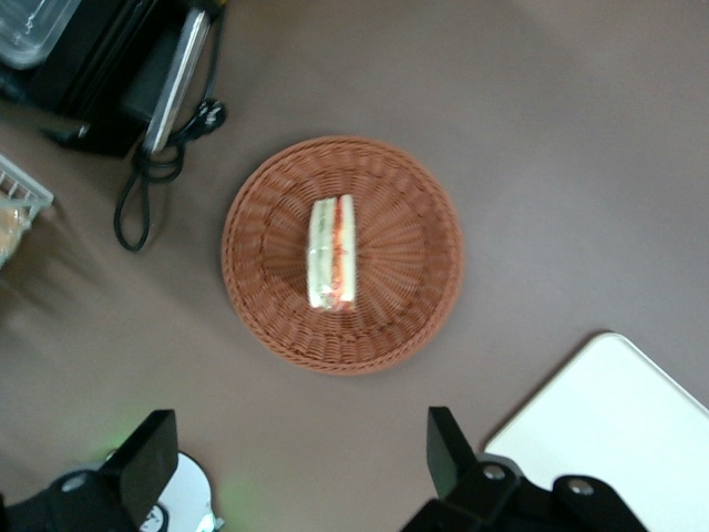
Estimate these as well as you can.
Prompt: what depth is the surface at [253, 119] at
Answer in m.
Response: About 0.554 m from the camera.

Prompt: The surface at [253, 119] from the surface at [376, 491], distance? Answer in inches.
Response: They're about 21.8 in apart.

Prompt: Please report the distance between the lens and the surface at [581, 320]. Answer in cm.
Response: 58.1 cm.

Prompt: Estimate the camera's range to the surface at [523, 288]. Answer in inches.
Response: About 22.7 in from the camera.

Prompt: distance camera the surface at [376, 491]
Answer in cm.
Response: 63.6 cm or so.

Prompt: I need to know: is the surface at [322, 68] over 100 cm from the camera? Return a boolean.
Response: False

